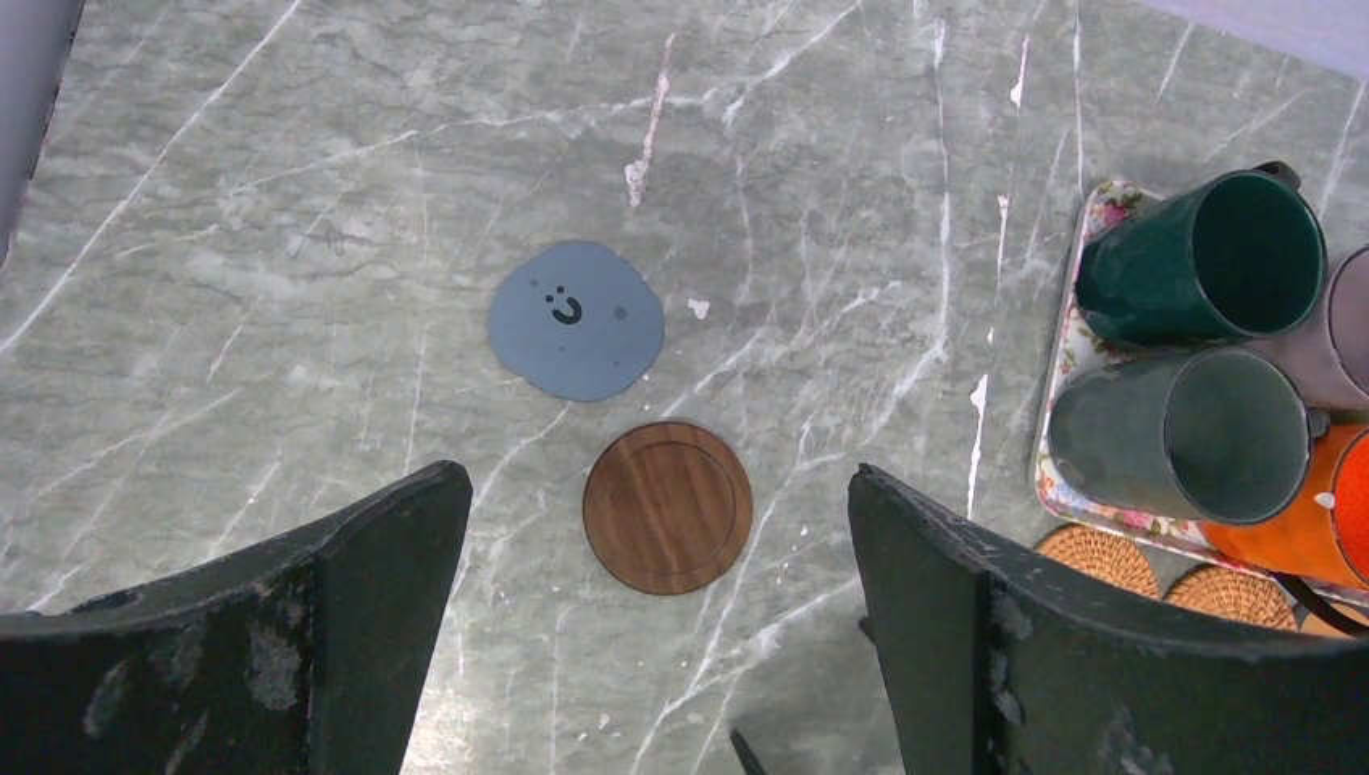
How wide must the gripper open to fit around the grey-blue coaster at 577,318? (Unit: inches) I'd say 3.3 in.
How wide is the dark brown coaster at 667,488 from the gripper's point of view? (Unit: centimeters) Approximately 8.9 cm.
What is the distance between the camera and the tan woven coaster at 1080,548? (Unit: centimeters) Its depth is about 41.7 cm.
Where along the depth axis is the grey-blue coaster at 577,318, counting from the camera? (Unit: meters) Approximately 0.368 m.
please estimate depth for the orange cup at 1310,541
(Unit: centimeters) That's 36.5 cm.
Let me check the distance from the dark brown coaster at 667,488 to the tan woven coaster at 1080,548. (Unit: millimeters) Just about 256 mm.
